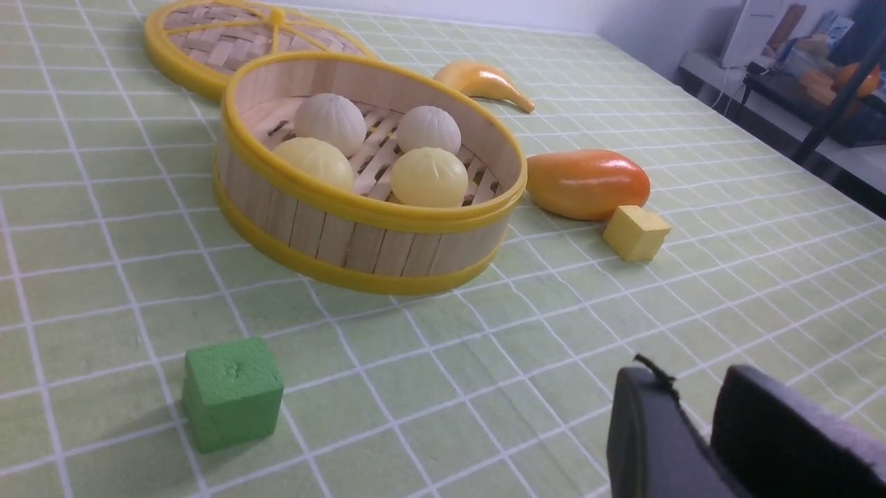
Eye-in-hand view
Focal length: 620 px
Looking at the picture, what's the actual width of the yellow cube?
I'd estimate 4.8 cm.
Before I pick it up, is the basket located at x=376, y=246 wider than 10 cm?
yep
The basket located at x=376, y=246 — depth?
It's about 38.3 cm away.
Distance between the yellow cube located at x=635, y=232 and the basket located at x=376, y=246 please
About 24.3 cm.
